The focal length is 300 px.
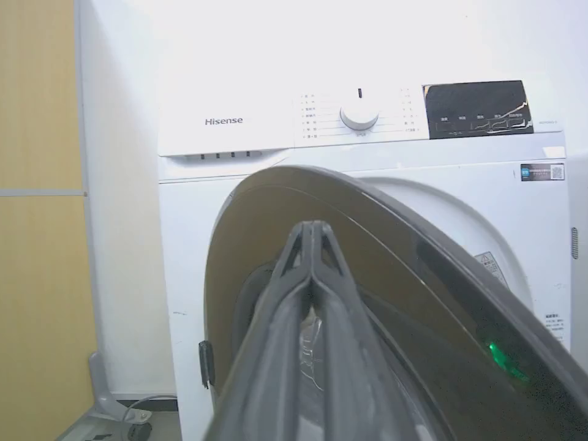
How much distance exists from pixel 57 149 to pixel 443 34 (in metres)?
1.167

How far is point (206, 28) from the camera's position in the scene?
89.0 centimetres

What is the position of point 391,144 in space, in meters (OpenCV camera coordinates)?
(0.141, -0.110, 0.424)

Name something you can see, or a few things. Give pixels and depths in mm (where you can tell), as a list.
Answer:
- yellow panel (2,245): 740 mm
- door (418,275)

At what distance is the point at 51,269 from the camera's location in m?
0.873

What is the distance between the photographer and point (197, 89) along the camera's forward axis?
44.6 cm

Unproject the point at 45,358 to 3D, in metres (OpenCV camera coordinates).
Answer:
(-0.679, 0.377, 0.846)

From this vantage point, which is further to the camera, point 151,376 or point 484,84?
point 151,376

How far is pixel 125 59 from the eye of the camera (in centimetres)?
92.4

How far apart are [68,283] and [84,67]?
661 mm

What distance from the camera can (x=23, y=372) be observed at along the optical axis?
786 millimetres

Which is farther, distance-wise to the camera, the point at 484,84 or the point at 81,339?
the point at 81,339

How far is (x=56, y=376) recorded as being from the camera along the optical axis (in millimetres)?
874

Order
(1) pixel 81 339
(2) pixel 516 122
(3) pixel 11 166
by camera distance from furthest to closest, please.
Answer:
(1) pixel 81 339 → (3) pixel 11 166 → (2) pixel 516 122

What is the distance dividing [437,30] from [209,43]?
2.240 ft

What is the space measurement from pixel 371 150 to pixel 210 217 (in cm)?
25.4

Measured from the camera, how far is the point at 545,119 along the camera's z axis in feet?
1.307

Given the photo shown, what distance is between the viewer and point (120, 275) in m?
1.016
